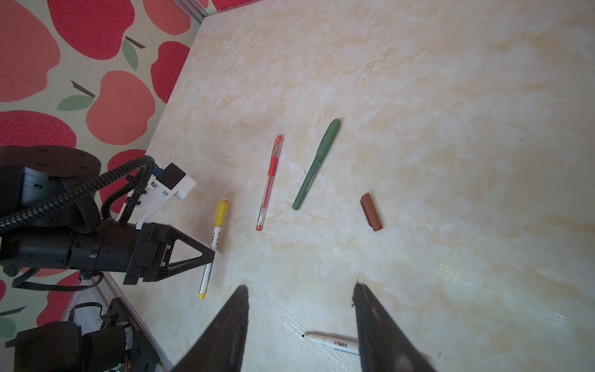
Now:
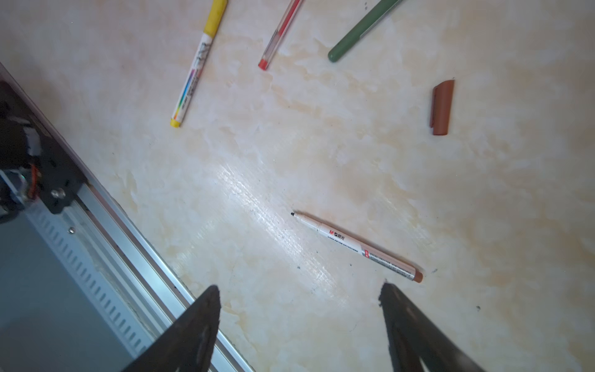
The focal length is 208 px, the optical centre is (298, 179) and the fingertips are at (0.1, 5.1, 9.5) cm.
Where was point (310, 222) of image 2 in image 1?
[318, 339]
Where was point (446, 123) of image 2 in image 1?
[378, 221]
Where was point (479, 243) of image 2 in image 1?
[459, 309]
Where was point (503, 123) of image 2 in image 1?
[417, 204]
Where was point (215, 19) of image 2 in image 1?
[222, 216]
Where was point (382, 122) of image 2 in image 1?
[340, 235]
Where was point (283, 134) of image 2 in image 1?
[281, 269]
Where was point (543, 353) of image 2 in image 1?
out of view
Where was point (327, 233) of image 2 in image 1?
[332, 345]
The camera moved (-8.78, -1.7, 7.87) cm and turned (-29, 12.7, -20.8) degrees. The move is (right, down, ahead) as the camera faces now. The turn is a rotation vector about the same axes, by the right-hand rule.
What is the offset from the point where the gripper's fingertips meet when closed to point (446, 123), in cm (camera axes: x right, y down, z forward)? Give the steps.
In image 1: (378, 221)
Lens distortion: small
Corrected for the turn = (378, 221) rotated by (29, -12.7, 20.8) degrees = (329, 132)
Parallax in x = 329 - 446 = -117 px
Pixels from centre = 329 - 298 = 31 px
Depth = (focal length × move right - pixels from centre × move ahead) / parallax = (208 × (-8.78) - 31 × 7.87) / (-117) = (-1826.24 - 243.97) / (-117) = -2070.21 / (-117) = 17.7 cm
Right of the camera ≈ 12.5 cm
Down from the camera ≈ -4.4 cm
From the fingertips = (right, down, depth) - fingertips = (12.5, -4.4, 17.7) - (0.1, 5.1, 9.5) = (12.4, -9.5, 8.2) cm
Would closing now pinch that exact spot? no
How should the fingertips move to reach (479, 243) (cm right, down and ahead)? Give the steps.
In image 1: (459, 309)
Lens distortion: small
Corrected for the turn = (459, 309) rotated by (29, -12.7, 20.8) degrees = (351, 213)
Parallax in x = 351 - 479 = -128 px
Pixels from centre = 351 - 298 = 53 px
Depth = (focal length × move right - pixels from centre × move ahead) / parallax = (208 × (-8.78) - 53 × 7.87) / (-128) = (-1826.24 - 417.11) / (-128) = -2243.35 / (-128) = 17.5 cm
Right of the camera ≈ 15.2 cm
Down from the camera ≈ 5.0 cm
From the fingertips = (right, down, depth) - fingertips = (15.2, 5.0, 17.5) - (0.1, 5.1, 9.5) = (15.1, -0.1, 8.0) cm
Would closing now pinch that exact spot? no
